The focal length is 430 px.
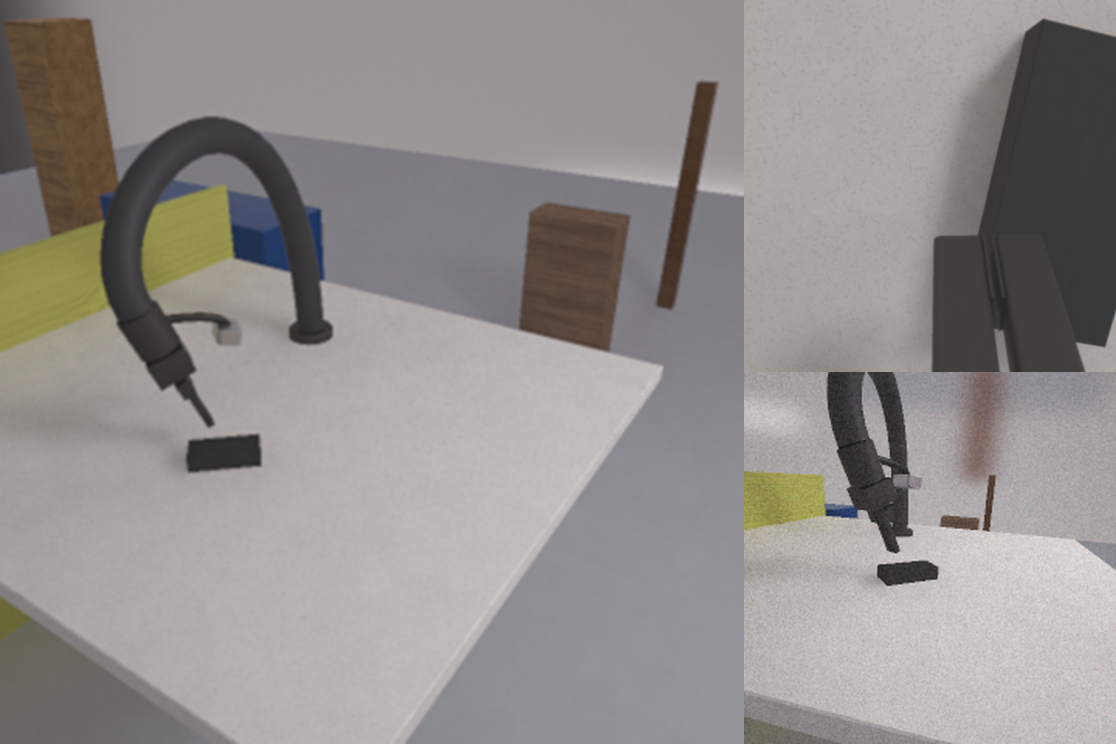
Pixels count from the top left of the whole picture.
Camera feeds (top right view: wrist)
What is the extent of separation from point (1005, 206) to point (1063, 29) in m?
0.061

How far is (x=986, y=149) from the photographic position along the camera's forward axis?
171 mm

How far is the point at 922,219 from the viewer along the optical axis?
0.576 feet

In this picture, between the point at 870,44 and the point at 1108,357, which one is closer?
the point at 870,44

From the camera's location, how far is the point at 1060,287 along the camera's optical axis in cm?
15.4

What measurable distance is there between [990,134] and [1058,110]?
0.034 m

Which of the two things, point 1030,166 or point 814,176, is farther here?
point 814,176

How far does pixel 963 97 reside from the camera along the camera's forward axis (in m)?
0.168

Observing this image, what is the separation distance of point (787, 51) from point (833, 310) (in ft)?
0.340

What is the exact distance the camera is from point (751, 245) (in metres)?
0.176

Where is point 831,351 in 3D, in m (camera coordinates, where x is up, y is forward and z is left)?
(-0.069, 0.184, 0.041)

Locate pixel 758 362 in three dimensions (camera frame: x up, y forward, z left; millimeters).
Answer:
(-73, 184, 71)

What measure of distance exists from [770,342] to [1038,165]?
0.131 meters

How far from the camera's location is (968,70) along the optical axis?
0.166m

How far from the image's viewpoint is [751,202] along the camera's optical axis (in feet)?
0.567

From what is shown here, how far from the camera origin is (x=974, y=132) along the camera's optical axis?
17.0 centimetres
